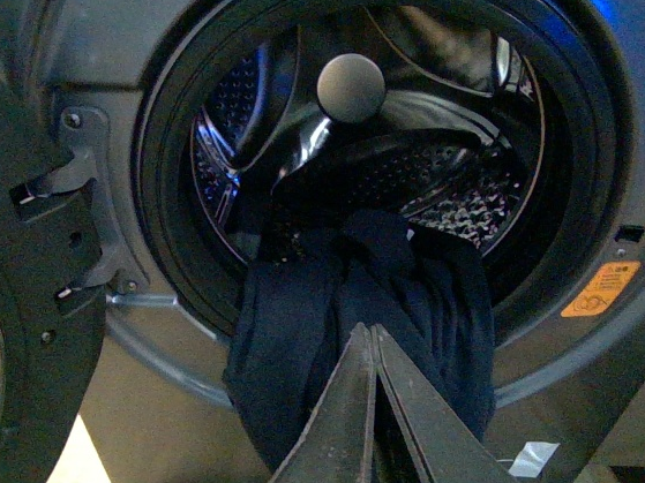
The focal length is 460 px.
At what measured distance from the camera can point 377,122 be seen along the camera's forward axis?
0.76 m

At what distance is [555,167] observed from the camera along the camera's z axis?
1.243 ft

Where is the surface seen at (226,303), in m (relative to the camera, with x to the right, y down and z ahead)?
(-0.090, 0.059, 0.432)

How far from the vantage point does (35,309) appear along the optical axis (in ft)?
1.00

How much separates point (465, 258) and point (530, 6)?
0.27 meters

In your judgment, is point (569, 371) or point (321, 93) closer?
point (569, 371)

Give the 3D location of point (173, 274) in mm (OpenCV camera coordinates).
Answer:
(-130, 29, 400)

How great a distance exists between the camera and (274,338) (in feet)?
1.41

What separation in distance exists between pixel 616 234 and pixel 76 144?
41.4cm

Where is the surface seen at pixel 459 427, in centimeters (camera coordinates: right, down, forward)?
(2.1, 2.8, 6.8)

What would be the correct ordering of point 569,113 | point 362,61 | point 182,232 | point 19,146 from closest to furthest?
point 19,146 < point 569,113 < point 182,232 < point 362,61

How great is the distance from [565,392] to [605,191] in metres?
0.24

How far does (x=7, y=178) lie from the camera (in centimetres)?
26.5

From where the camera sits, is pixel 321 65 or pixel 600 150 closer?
pixel 600 150

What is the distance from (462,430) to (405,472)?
0.01m

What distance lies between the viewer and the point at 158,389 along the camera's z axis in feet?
1.56

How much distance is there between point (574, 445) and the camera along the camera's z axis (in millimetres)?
531

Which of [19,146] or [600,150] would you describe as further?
[600,150]

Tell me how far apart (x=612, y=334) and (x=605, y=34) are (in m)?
0.28

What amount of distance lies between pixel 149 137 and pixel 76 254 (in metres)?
0.10

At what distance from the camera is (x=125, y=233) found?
369mm

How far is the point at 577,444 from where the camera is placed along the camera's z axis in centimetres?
53.0

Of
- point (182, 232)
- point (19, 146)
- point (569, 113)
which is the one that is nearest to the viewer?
point (19, 146)
